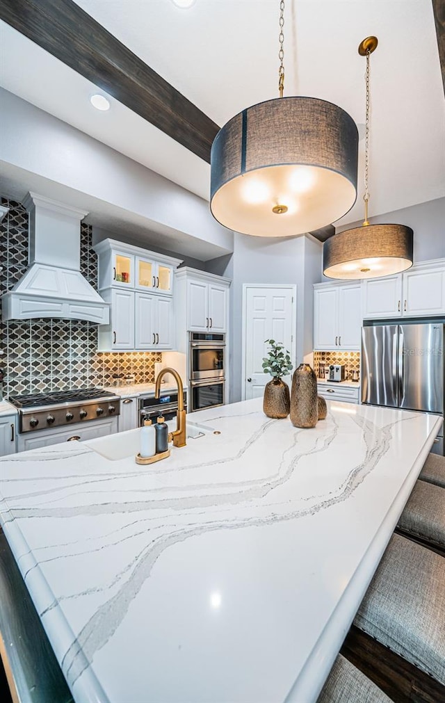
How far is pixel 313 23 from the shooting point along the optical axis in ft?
5.73

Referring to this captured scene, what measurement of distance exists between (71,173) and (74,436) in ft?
7.30

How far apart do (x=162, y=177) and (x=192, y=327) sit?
1.67 metres

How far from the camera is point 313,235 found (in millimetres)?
4309

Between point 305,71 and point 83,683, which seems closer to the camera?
point 83,683

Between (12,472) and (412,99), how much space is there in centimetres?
340

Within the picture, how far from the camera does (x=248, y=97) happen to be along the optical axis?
89.6 inches

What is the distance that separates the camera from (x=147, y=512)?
2.82ft

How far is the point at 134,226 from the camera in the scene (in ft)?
10.8

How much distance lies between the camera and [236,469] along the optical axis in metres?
1.17

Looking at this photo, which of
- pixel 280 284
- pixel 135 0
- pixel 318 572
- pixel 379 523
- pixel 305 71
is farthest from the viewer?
pixel 280 284

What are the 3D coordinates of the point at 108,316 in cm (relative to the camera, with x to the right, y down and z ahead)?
(-120, -37, 314)

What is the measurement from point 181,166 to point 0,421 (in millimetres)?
2767

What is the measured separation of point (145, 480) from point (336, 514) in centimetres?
63

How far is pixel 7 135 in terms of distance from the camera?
2.16m

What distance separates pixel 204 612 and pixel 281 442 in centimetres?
99

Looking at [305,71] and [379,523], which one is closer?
[379,523]

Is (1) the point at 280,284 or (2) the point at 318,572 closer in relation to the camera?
(2) the point at 318,572

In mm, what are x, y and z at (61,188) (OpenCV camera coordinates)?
(-1347, -1367, 2502)

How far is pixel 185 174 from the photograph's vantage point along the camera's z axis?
10.2ft

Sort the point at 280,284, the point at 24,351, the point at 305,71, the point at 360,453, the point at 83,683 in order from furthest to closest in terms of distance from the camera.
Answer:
the point at 280,284, the point at 24,351, the point at 305,71, the point at 360,453, the point at 83,683

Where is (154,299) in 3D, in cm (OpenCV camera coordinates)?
(-81, -62, 355)

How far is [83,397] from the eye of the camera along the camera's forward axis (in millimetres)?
2738
